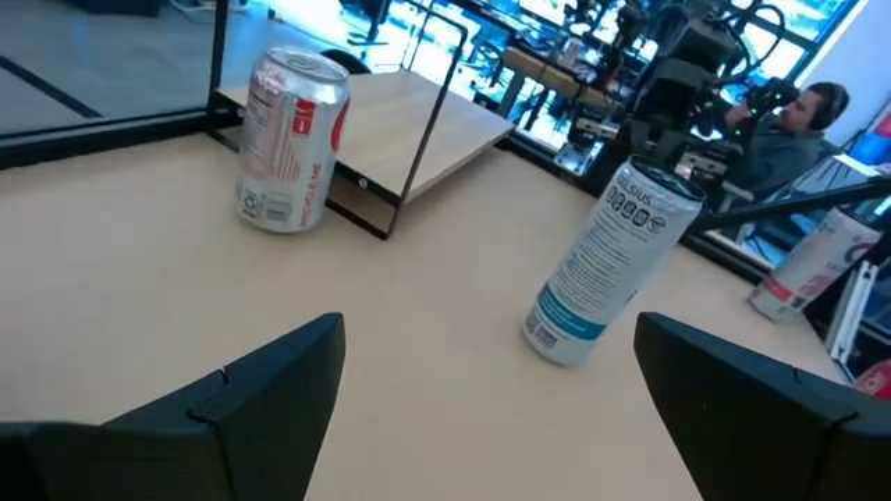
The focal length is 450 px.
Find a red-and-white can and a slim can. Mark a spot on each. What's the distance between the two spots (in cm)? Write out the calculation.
Red-and-white can: pixel (291, 139), depth ≈ 31.8 cm
Slim can: pixel (606, 258), depth ≈ 31.9 cm
Offset across the image ≈ 23.8 cm
Depth offset = 31.9 − 31.8 = 0.1 cm
Straight-line distance = √(offset across the image² + depth offset²) = √(23.8² + 0.1²) = 23.8 cm
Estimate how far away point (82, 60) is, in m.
1.863
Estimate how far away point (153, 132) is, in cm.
42.0
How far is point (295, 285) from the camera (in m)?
0.343
